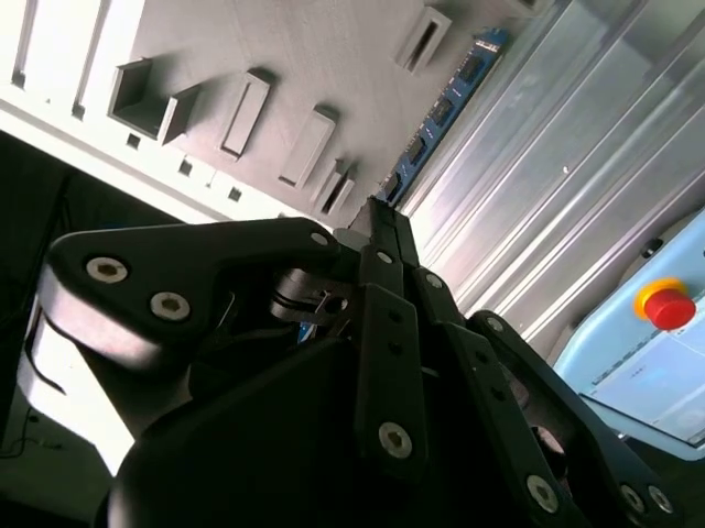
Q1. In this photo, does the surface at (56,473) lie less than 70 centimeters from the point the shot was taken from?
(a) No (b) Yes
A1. (a)

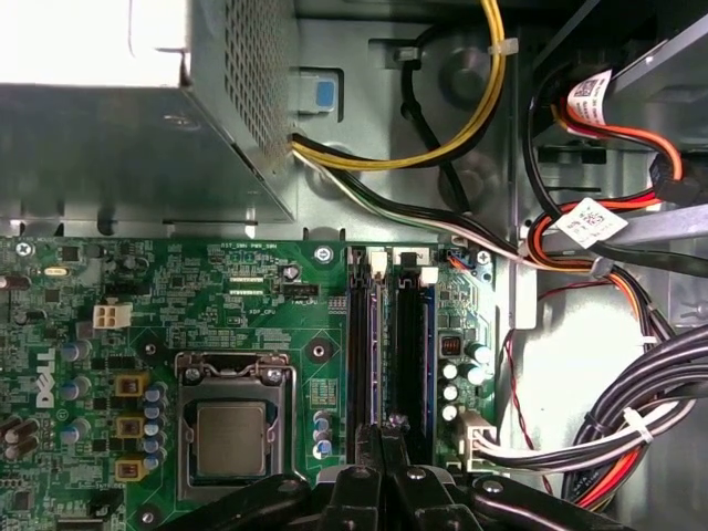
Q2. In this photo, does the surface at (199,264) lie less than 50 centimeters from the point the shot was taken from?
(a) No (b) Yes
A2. (b)

